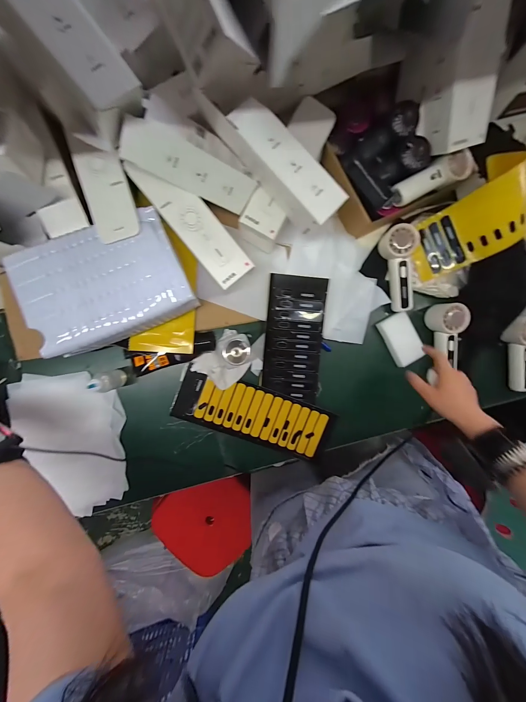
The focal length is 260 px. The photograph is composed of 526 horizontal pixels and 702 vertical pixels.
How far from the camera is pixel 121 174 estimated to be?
0.397m

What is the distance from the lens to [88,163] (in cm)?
39.8

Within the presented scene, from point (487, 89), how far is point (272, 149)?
349mm

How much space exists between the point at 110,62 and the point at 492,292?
0.681 meters

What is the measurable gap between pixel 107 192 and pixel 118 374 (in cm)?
29.0

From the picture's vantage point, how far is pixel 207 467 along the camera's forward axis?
1.717ft

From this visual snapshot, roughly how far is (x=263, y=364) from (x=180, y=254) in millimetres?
248

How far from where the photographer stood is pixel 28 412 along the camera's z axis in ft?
1.566

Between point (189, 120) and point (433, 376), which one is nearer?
point (189, 120)

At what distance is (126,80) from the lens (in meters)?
0.304

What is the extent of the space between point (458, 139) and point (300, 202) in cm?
30.0

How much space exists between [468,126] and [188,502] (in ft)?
3.323

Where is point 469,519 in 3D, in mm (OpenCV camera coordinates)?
(307, 251, 393)

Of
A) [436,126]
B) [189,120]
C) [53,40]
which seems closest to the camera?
[53,40]

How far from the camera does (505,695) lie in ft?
0.390

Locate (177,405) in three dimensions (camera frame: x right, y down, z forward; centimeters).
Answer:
(-16.5, 10.4, 50.7)

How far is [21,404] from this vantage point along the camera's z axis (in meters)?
0.469

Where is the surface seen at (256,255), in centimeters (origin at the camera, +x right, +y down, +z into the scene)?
(-1.1, -17.5, 48.3)

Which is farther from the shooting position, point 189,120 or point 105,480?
point 105,480

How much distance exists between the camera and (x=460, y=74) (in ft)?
1.290

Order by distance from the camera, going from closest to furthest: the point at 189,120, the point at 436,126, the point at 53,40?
the point at 53,40 < the point at 189,120 < the point at 436,126

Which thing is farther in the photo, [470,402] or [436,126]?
[436,126]

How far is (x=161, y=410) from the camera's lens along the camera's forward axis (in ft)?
1.650
